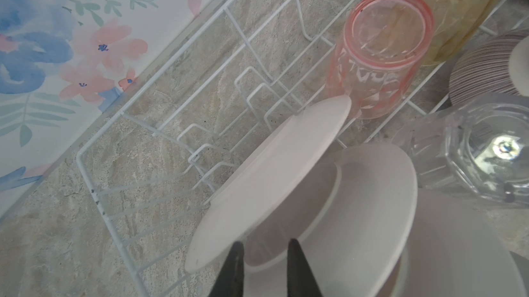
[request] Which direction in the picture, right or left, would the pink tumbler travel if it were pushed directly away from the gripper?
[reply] right
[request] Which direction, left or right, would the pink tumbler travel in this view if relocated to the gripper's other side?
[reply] left
